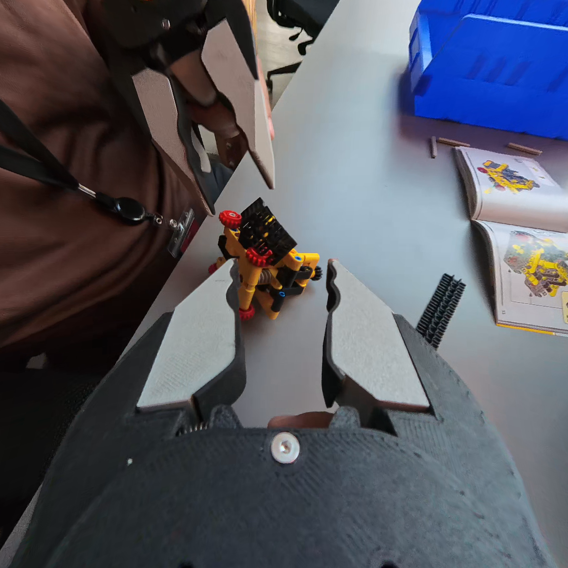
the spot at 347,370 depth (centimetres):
7
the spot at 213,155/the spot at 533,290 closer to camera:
spot at 533,290
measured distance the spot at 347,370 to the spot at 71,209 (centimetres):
28
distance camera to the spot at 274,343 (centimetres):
19
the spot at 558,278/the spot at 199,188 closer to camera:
spot at 199,188
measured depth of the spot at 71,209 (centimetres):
22
